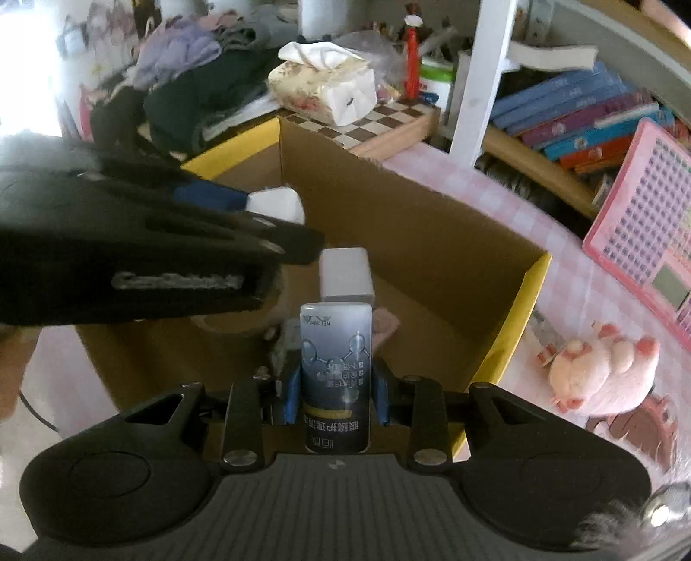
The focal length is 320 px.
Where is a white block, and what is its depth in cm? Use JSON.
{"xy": [346, 274], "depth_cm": 26.4}
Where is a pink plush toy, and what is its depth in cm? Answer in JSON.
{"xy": [605, 367], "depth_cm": 17.9}
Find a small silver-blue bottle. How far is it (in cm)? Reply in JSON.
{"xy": [336, 371], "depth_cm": 11.3}
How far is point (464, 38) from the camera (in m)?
0.431
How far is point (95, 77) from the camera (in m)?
1.398
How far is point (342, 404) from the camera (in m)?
0.111
